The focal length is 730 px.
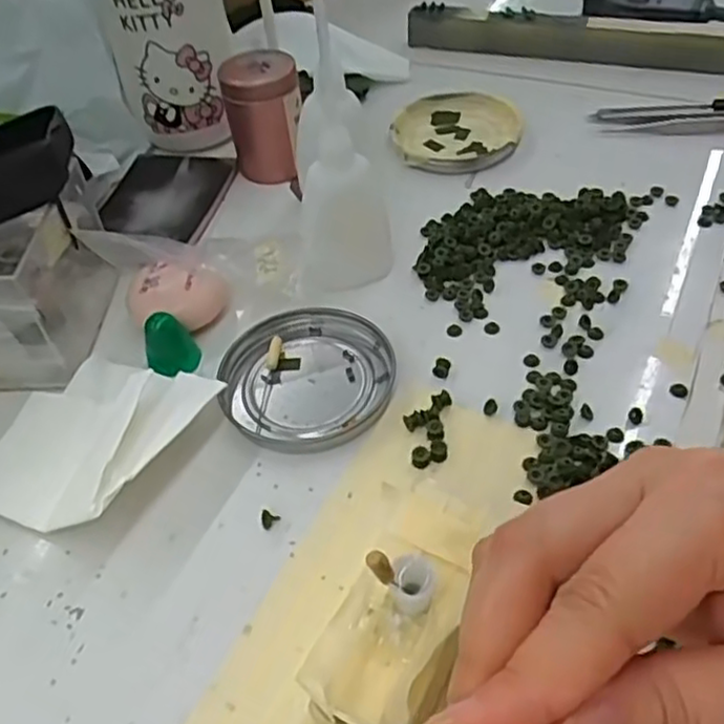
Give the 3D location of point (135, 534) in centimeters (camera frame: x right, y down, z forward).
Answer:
(-9.0, 6.9, 28.9)

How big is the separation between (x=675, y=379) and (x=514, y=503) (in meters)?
0.099

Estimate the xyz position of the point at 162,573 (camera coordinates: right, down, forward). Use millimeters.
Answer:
(-76, 81, 278)

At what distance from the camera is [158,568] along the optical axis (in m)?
0.279

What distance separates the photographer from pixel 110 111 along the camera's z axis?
0.458m

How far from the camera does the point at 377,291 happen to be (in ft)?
1.209

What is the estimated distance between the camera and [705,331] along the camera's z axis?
0.335 metres

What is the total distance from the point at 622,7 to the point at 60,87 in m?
0.384

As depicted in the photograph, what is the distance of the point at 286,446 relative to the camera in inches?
12.21

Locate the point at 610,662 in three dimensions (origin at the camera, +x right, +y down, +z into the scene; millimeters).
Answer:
(50, 60, 145)

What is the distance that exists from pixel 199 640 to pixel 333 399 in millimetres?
116

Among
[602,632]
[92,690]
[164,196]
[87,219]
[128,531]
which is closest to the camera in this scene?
[602,632]

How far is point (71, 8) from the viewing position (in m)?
0.428

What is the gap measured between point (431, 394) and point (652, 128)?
0.252 meters

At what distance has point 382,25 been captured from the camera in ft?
2.120

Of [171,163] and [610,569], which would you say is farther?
[171,163]

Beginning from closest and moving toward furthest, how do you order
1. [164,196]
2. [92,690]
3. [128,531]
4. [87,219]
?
1. [92,690]
2. [128,531]
3. [87,219]
4. [164,196]

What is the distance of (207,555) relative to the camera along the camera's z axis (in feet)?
0.924

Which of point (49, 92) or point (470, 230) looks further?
point (49, 92)

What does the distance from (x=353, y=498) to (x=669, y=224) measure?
0.238 meters

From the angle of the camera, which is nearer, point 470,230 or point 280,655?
point 280,655

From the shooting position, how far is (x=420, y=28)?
0.539m

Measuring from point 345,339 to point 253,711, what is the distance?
168 millimetres
